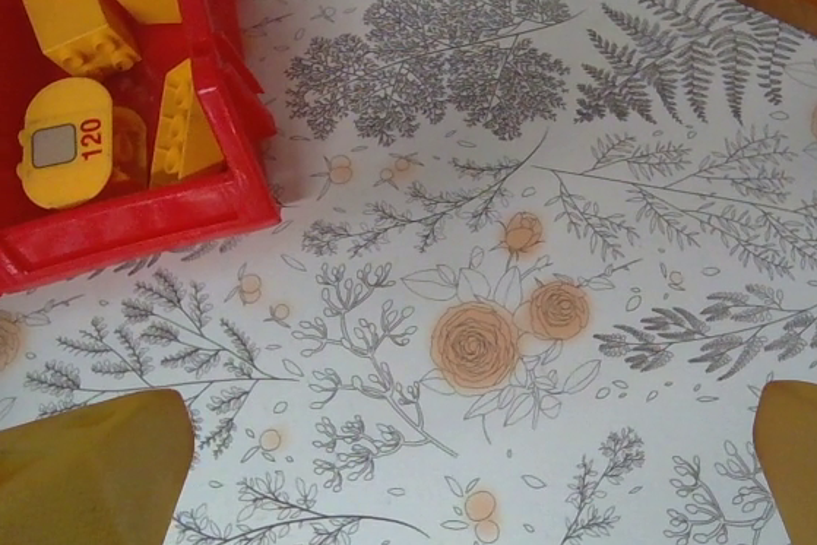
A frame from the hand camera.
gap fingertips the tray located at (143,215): 196 mm
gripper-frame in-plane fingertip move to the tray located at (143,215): 133 mm to the left, 33 mm down
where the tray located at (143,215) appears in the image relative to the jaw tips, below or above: above
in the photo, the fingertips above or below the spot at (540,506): above
